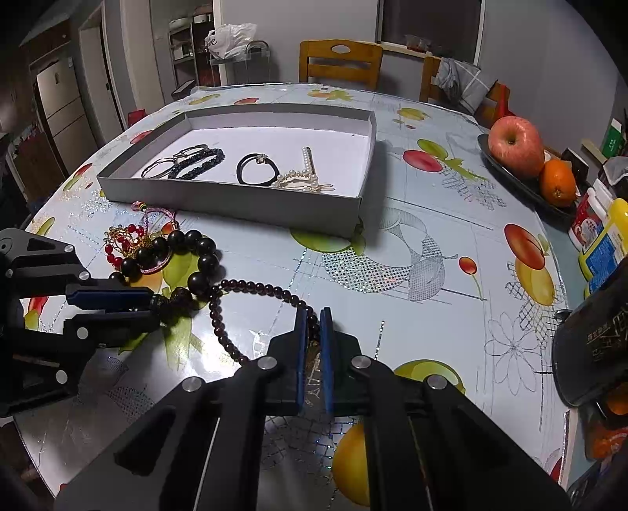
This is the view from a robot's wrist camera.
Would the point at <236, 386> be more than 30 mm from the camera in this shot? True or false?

True

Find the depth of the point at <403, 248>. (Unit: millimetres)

166 mm

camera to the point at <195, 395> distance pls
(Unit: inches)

2.4 in

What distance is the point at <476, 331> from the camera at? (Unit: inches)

4.9 in

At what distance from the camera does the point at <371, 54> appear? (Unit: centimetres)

77.1 cm

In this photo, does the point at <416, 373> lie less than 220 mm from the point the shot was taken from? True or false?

True

